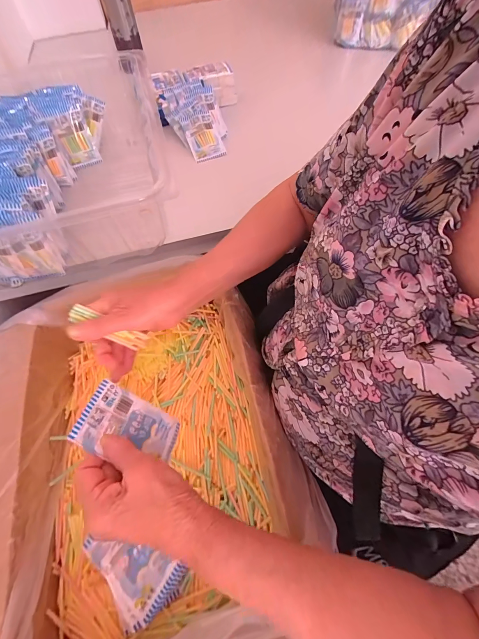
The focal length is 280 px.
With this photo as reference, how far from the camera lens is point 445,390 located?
0.189m

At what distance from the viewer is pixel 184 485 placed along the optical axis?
253 millimetres

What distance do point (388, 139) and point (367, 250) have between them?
8.5 centimetres

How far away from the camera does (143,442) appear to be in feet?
0.993

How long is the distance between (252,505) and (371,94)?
18.24 inches

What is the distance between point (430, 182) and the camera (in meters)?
0.167

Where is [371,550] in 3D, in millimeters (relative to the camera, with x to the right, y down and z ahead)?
(146, 251, 355)

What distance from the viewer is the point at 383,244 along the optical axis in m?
0.202

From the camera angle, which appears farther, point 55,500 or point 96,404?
point 55,500

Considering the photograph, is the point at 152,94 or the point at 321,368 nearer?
the point at 321,368

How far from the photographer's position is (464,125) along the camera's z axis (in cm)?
15.2

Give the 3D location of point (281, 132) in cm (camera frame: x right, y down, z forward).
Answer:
(12.0, -55.4, 76.0)

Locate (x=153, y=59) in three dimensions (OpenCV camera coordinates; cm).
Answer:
(-34.9, -105.0, 98.2)

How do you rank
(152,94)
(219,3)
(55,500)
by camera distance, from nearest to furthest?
(55,500), (152,94), (219,3)

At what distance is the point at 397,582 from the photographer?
0.746 ft

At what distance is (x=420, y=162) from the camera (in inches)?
6.96

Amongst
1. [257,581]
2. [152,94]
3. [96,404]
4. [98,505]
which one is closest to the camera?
[257,581]

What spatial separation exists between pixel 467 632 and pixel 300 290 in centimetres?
26.2

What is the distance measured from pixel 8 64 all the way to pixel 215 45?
2.599 feet

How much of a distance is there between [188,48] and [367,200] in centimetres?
134.7

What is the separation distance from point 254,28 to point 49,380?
1.474m

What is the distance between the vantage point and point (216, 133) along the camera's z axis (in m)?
0.537
